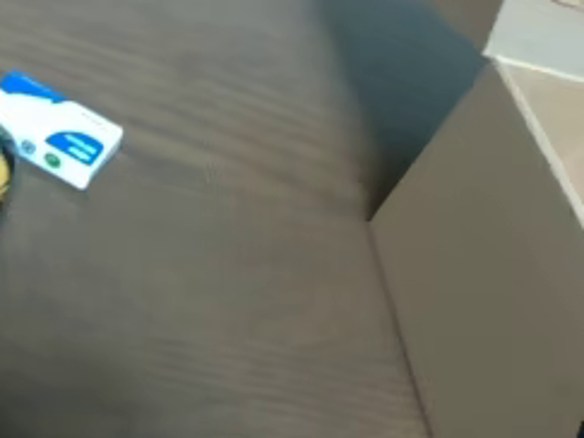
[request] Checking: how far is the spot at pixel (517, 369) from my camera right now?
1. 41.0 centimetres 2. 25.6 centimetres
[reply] 2.
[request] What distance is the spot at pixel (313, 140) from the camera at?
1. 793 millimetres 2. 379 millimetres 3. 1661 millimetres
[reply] 2.
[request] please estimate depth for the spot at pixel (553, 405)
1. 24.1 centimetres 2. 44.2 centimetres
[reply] 1.
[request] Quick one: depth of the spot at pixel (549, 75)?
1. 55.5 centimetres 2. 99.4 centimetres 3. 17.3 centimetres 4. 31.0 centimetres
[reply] 4.
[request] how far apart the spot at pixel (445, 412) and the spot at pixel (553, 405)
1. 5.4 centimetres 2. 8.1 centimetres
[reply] 1.
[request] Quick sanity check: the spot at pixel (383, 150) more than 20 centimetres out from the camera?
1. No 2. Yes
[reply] 2.
